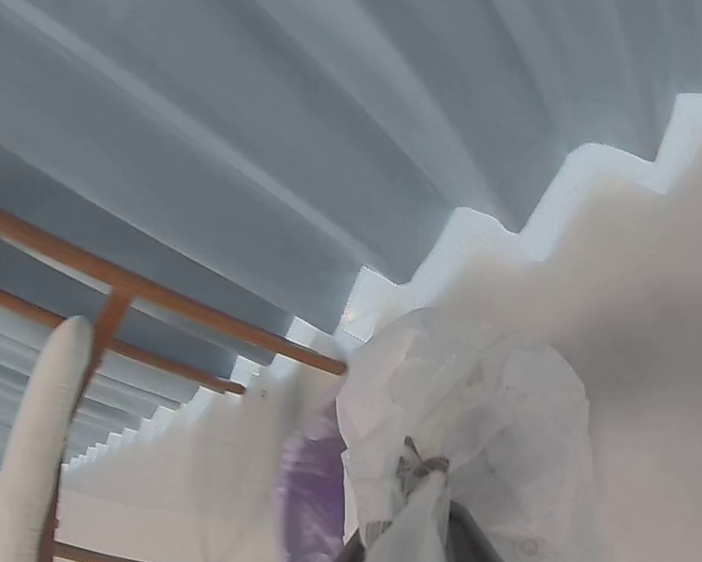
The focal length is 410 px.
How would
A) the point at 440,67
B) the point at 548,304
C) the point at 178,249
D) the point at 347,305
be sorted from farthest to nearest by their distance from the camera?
the point at 347,305
the point at 178,249
the point at 548,304
the point at 440,67

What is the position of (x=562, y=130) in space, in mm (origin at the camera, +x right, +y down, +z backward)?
(278, -207, -483)

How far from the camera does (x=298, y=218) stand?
643 mm

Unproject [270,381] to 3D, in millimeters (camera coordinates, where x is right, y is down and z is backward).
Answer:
(-174, 210, -847)

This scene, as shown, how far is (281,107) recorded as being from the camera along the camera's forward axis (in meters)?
0.444

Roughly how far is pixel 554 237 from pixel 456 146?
193mm

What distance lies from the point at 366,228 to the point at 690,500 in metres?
0.491

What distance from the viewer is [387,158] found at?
528 mm

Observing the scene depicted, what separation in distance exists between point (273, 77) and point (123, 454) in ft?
4.514

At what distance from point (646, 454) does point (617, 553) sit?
105 millimetres

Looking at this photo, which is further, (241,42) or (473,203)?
(473,203)

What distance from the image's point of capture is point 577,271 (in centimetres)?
45.2

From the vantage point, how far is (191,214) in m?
0.548

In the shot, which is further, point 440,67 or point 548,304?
point 548,304

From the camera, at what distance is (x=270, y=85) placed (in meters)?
0.430

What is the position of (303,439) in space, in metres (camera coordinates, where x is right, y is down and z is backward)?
(-0.046, 0.141, -0.352)

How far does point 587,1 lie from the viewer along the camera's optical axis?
308 millimetres

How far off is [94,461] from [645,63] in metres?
2.052

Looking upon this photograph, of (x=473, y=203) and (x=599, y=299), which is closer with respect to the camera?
(x=599, y=299)

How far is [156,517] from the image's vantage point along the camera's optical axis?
0.965 meters

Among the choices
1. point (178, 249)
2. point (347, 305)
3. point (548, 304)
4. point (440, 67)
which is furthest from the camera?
point (347, 305)

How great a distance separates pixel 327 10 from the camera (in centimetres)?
32.9

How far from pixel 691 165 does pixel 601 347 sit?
0.855 feet
